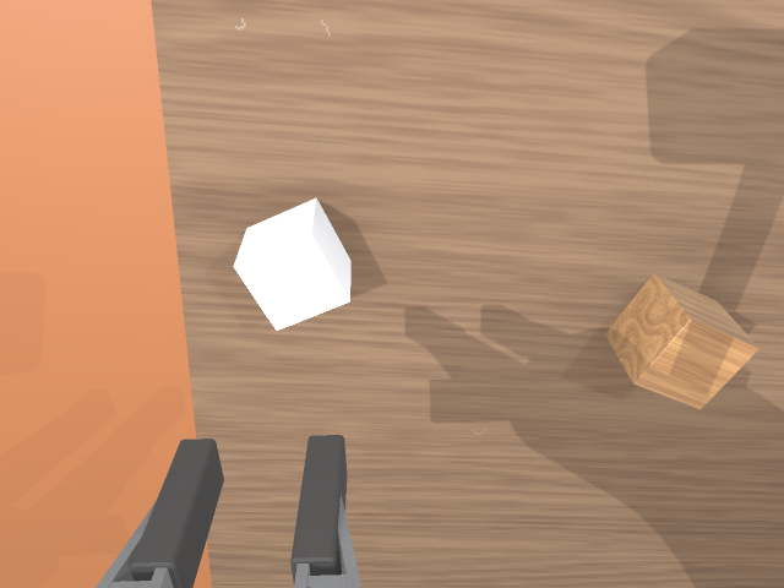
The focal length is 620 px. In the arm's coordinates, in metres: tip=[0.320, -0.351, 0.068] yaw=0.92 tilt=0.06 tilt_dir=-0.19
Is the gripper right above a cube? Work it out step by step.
Cube: pixel (294, 265)
Going straight down, the gripper lands at: (297, 268)
Offset right in the picture: about -0.001 m
Offset up in the picture: about 0.002 m
Picture right, in the arm's axes = (cos(yaw), sin(yaw)) = (cos(0.92), sin(0.92)) = (0.606, 0.796)
Picture up, in the arm's axes = (-sin(yaw), cos(yaw)) = (-0.796, 0.606)
Move = offset right * picture right + offset up * picture up = -0.001 * (0.606, 0.796) + 0.002 * (-0.796, 0.606) = (-0.002, 0.000) m
New position = tip + move = (0.320, -0.351) + (-0.002, 0.000) = (0.318, -0.351) m
Length of the move = sqrt((-0.002)^2 + 0.000^2) = 0.002 m
Lined up (within 0.02 m)? 0.002 < 0.02, so yes
